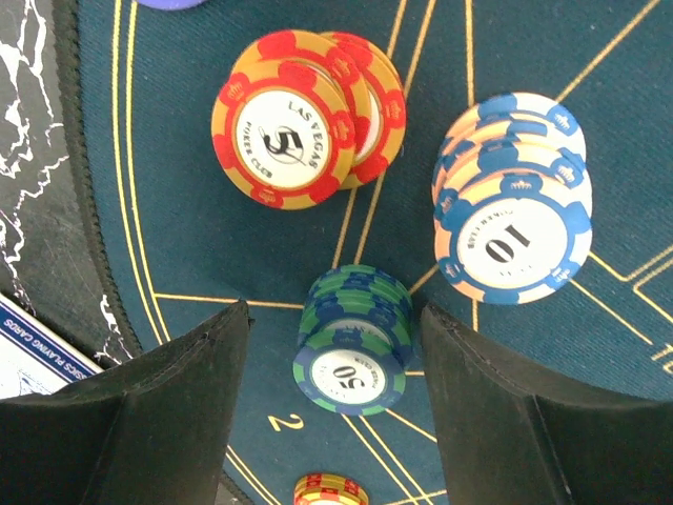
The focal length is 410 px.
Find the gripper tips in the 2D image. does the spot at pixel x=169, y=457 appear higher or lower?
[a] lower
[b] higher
[a] lower
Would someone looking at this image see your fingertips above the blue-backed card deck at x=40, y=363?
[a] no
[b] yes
[b] yes
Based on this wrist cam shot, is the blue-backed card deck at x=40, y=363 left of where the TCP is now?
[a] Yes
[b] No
[a] Yes
